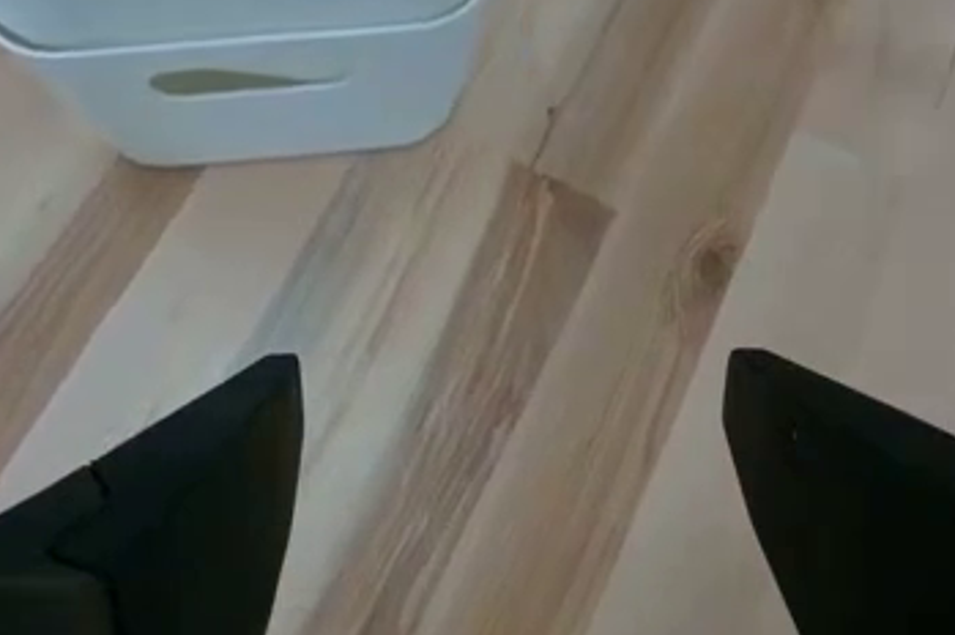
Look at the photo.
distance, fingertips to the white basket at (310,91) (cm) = 17.3
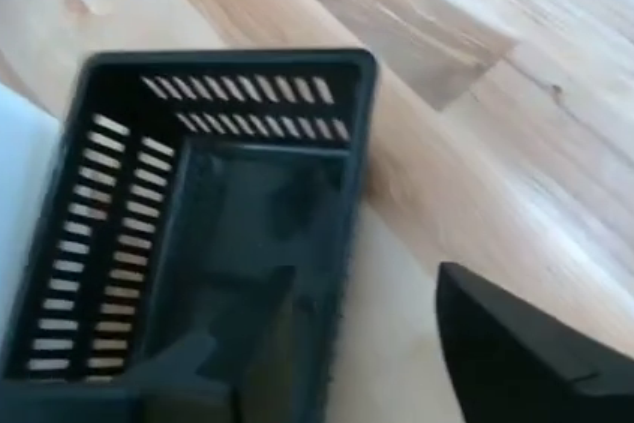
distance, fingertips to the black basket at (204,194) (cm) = 12.4
